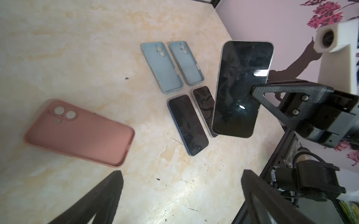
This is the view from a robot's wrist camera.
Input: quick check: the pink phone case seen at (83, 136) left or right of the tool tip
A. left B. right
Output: A
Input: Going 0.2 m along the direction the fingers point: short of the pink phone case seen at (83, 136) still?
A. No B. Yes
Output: A
